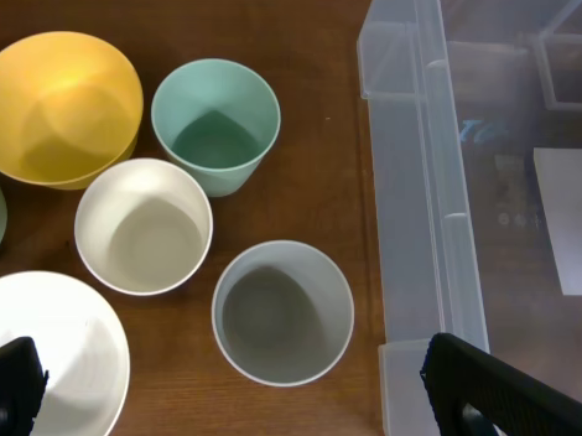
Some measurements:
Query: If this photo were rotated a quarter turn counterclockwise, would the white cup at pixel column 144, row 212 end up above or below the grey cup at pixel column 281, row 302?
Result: below
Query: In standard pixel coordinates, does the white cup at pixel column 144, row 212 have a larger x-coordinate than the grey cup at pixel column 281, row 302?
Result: no
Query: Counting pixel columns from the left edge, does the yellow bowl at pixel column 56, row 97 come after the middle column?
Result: no
